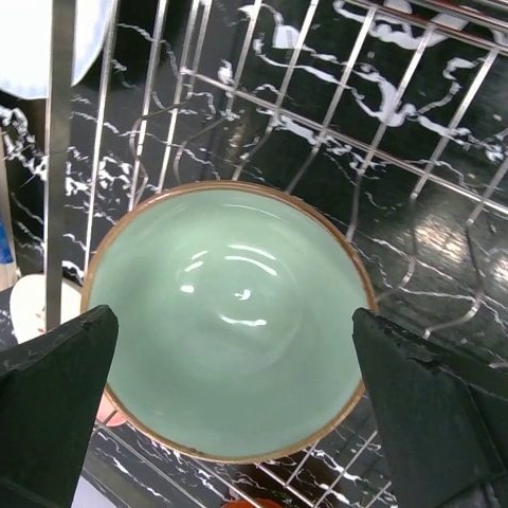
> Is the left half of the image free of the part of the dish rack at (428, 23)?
yes
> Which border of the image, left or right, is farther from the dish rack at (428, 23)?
left
